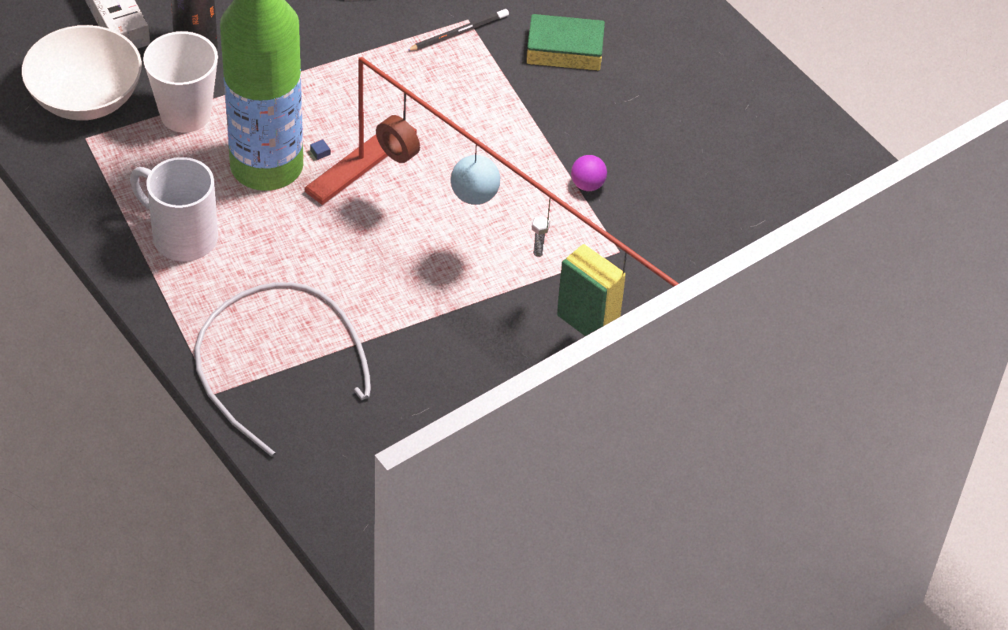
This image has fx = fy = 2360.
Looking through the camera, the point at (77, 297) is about 3.6m away.
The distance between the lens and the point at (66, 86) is 2.9m.
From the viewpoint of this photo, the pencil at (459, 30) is 3.0m away.
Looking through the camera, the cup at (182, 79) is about 2.9m away.
